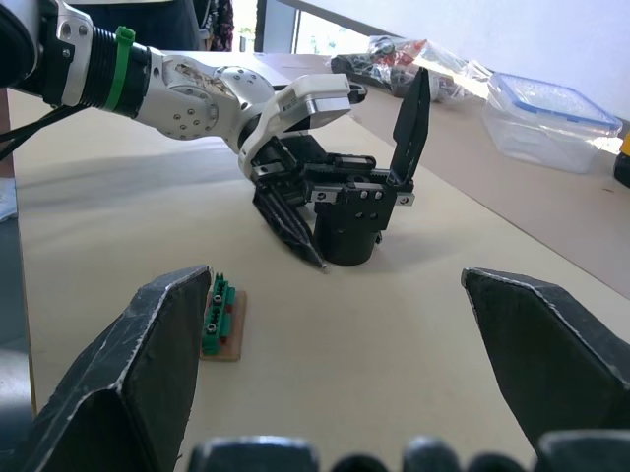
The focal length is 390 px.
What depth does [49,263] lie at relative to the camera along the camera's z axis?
241 mm

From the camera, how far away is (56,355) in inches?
7.56

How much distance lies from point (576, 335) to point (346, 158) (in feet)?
0.70

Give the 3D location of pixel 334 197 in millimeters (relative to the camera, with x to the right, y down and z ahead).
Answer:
(11, -26, 253)

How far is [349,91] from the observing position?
0.880 feet

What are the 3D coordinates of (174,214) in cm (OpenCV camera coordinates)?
(-11.0, -1.7, 29.8)

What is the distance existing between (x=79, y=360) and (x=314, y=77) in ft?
0.77

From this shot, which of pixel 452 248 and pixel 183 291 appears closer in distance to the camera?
pixel 183 291

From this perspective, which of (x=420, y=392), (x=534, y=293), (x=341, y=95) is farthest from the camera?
(x=341, y=95)

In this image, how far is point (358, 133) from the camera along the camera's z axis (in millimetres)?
508

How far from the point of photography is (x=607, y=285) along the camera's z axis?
31.8 cm

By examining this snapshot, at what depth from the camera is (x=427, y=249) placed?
317 millimetres

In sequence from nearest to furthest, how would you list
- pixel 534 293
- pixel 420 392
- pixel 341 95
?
pixel 534 293, pixel 420 392, pixel 341 95

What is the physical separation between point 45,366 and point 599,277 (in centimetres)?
39.6

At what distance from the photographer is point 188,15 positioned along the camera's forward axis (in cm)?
89.4

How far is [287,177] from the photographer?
0.29 m

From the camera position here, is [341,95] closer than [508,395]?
No

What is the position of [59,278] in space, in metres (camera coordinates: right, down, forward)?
(-0.155, 0.025, 0.231)

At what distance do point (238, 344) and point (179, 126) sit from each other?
0.640 ft

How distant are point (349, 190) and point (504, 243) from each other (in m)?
0.18

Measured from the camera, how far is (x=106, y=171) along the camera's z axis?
1.095 feet

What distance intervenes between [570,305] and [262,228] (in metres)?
0.25
